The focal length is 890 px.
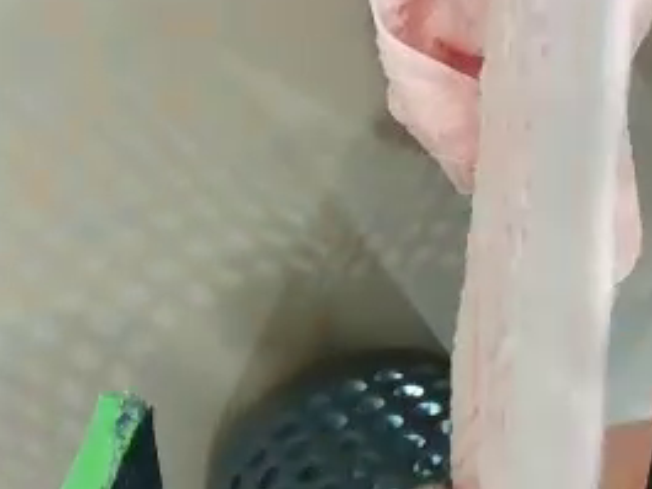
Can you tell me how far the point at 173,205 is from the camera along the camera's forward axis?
1.469ft

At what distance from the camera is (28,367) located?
0.442m

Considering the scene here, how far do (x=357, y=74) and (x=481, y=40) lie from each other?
7.7 centimetres

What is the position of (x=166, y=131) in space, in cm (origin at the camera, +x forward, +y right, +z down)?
(43.6, -8.0, -5.5)

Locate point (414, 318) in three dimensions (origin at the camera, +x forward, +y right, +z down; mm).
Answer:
(521, 52, 44)

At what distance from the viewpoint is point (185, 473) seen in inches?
19.42

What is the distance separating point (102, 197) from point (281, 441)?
0.486 ft

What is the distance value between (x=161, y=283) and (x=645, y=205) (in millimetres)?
321

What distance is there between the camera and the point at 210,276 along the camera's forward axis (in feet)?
1.528

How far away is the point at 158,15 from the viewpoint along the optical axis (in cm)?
41.8

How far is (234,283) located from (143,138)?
0.093 meters

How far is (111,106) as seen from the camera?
1.386ft

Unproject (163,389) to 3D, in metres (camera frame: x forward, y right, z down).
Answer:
(0.474, -0.088, 0.079)

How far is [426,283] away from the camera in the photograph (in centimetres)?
51.7

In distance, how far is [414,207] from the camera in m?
0.500

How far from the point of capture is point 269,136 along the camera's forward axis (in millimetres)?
456
